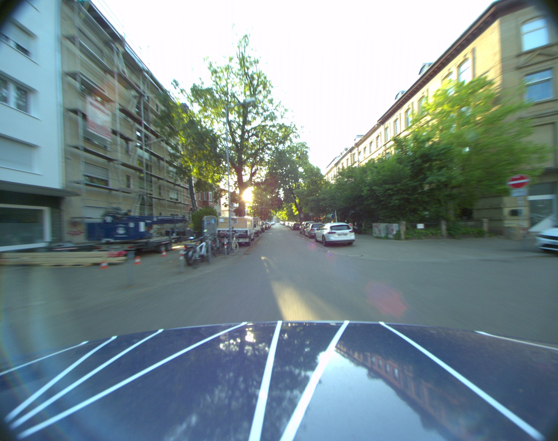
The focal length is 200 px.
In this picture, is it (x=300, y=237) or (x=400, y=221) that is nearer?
(x=400, y=221)

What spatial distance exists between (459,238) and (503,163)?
4.76 meters

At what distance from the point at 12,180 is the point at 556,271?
2061 cm

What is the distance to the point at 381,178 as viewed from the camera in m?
12.2

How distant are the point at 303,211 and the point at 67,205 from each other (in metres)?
42.0

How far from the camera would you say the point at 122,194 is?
1493 cm

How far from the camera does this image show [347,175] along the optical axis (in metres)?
18.8

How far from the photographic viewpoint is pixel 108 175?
45.8ft

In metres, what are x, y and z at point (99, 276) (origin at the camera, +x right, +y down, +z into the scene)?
(-6.37, 1.98, 7.05)

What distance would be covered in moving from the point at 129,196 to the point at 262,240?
37.5 feet

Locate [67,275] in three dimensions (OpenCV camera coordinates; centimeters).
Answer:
(-761, 198, 716)

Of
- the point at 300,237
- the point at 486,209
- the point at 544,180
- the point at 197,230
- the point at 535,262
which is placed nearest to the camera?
the point at 535,262

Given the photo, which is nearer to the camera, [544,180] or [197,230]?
[544,180]

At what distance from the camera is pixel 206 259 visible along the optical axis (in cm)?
874

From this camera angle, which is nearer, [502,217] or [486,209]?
[502,217]

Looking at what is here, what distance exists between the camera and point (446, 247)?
35.0 ft

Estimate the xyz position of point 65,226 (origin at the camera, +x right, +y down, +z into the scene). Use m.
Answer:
(-11.87, 0.33, 11.07)

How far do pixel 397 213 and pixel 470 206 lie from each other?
438 cm

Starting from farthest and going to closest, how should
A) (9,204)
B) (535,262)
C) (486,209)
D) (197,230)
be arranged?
(197,230)
(486,209)
(9,204)
(535,262)

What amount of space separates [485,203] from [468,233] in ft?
11.0

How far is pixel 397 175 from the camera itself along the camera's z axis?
11.7 meters

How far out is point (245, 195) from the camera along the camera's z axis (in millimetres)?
20951

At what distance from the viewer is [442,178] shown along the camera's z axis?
33.4 ft
